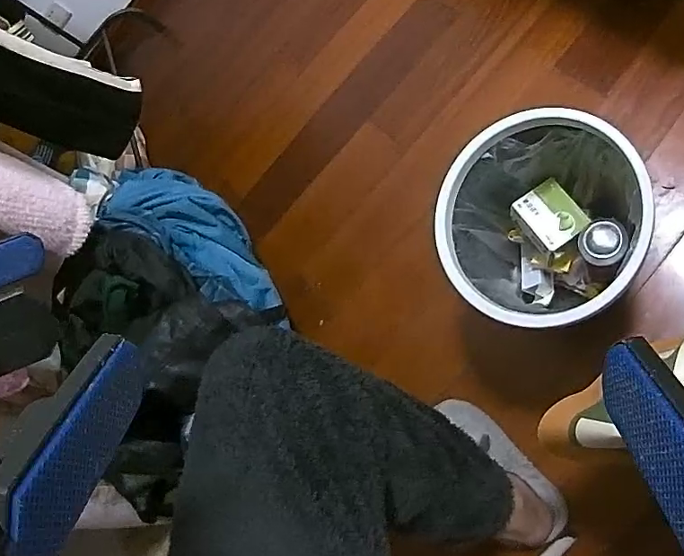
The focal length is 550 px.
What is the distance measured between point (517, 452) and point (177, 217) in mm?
677

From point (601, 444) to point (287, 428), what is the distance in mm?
245

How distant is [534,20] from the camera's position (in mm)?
903

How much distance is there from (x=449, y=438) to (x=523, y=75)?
650 millimetres

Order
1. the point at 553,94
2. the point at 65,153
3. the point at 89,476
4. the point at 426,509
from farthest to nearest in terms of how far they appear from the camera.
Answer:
1. the point at 65,153
2. the point at 553,94
3. the point at 426,509
4. the point at 89,476

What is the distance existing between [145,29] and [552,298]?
4.951 feet

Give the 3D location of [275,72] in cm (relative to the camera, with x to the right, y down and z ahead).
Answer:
(-15.9, -47.0, 121.8)

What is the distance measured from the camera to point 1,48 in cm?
73.6

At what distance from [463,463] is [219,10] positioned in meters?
1.348

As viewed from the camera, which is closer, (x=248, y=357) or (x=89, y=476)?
(x=89, y=476)

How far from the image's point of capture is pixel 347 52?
1119 millimetres

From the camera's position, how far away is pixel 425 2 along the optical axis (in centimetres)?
104.2

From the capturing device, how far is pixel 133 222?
0.923 m

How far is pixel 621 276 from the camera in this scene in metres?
0.503

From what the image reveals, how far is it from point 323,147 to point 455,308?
435 millimetres

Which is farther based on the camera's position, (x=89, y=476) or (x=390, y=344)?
(x=390, y=344)

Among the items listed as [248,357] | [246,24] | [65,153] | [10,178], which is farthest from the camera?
[65,153]

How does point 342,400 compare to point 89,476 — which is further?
point 342,400

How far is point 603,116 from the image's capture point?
31.58 inches

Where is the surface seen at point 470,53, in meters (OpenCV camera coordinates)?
(0.242, -0.416, 0.961)

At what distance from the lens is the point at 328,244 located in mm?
1028

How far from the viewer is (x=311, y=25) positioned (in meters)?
1.197

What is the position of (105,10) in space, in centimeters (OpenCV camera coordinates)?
(-81.3, -86.0, 158.7)
